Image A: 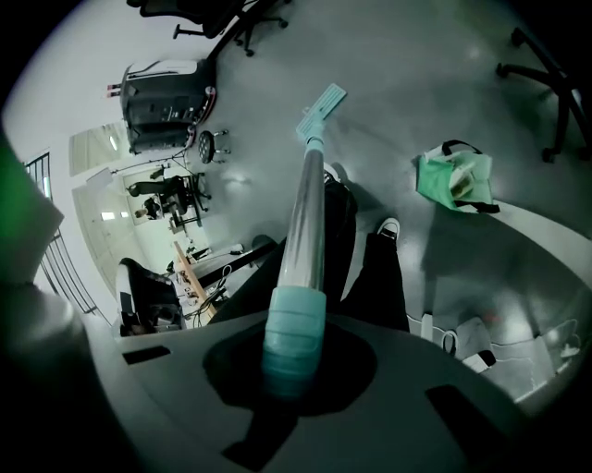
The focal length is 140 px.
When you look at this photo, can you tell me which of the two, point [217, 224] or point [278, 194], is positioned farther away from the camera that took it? Point [217, 224].
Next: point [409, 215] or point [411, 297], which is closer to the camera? Point [409, 215].
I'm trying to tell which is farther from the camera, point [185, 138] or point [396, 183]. Point [185, 138].
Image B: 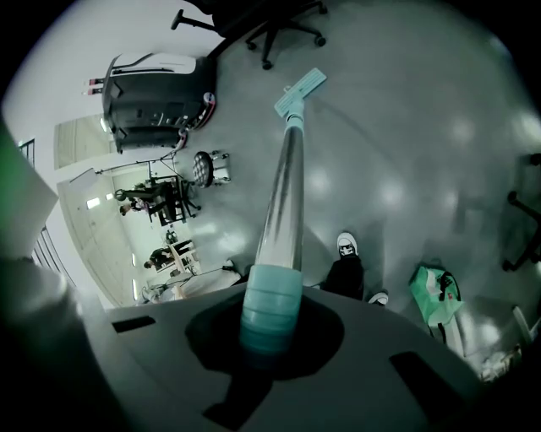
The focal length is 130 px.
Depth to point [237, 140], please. 96.6 centimetres.
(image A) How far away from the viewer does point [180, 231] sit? 644.4 centimetres.
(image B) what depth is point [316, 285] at 89.8 centimetres.
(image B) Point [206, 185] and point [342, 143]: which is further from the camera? Point [206, 185].
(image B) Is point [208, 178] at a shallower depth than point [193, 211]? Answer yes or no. Yes.
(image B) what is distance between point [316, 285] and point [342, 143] 98.6 centimetres.
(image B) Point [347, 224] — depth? 66.0 centimetres.
